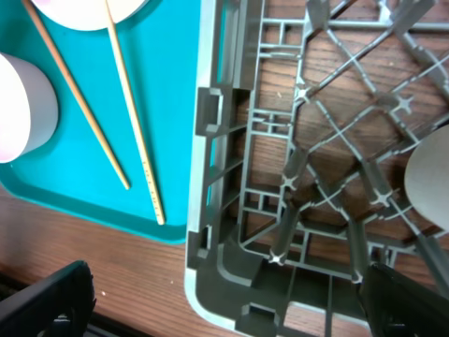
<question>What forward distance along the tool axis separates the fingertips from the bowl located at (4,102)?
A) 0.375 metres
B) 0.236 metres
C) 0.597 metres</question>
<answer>B) 0.236 metres</answer>
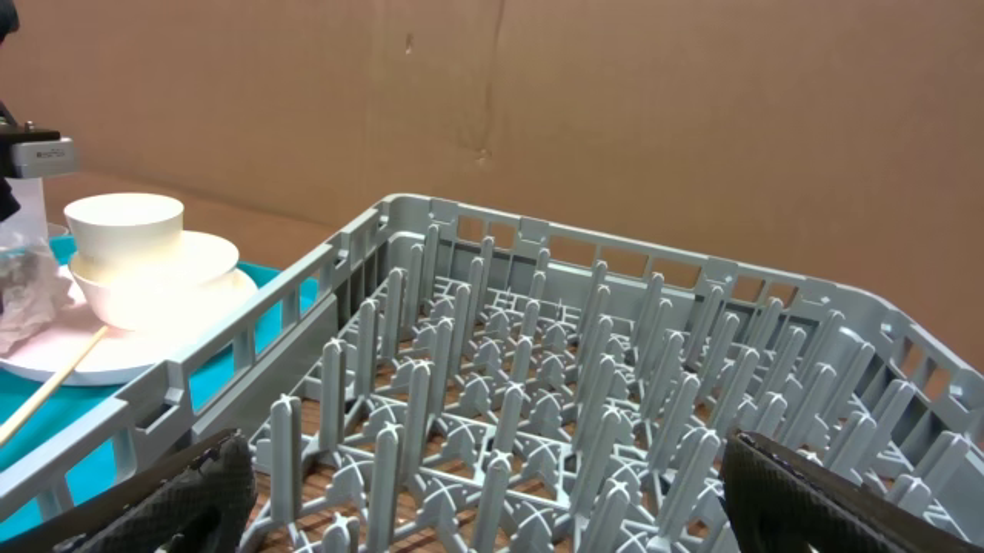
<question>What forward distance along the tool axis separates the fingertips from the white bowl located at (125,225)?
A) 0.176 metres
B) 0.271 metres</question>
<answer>B) 0.271 metres</answer>
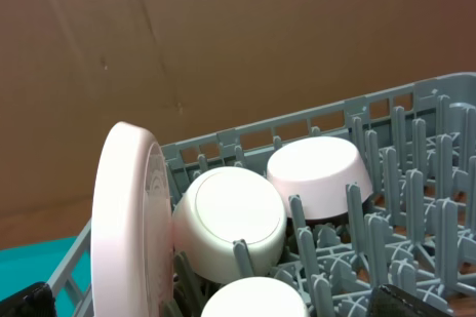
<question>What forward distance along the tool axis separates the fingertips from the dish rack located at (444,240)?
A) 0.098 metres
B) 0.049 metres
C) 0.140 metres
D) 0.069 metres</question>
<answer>C) 0.140 metres</answer>
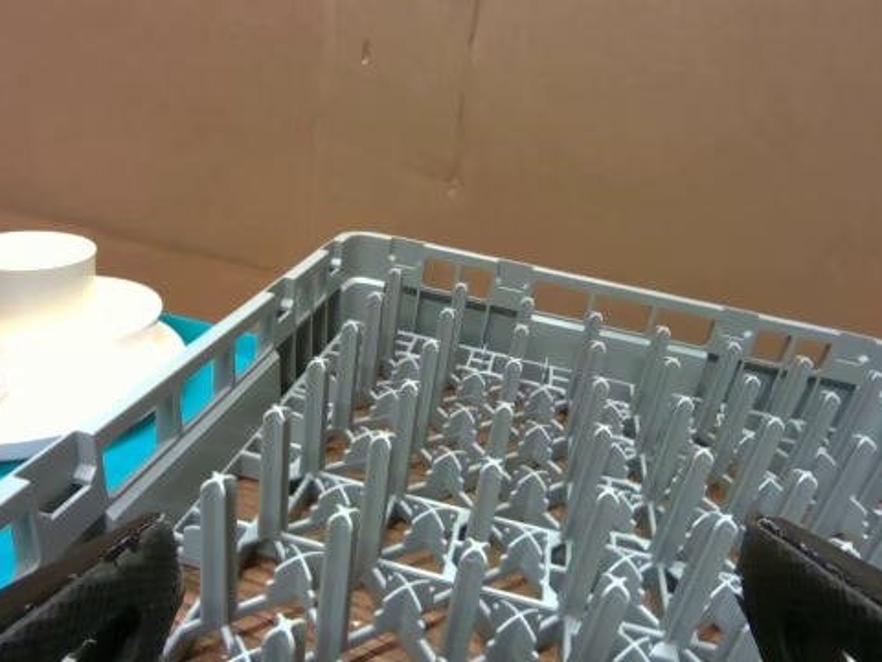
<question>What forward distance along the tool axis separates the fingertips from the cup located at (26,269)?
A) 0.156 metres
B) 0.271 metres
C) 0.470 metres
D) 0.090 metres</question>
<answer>B) 0.271 metres</answer>
